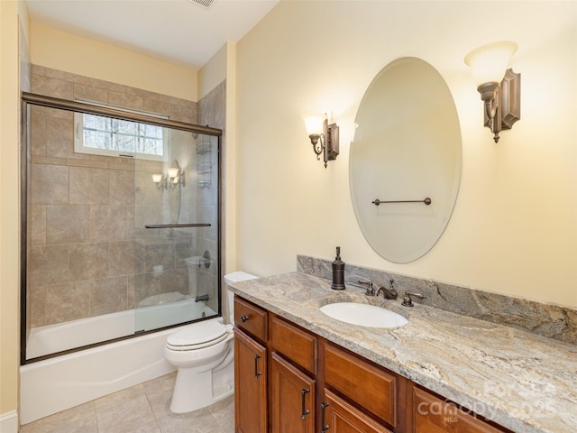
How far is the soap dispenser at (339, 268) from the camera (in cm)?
149.6
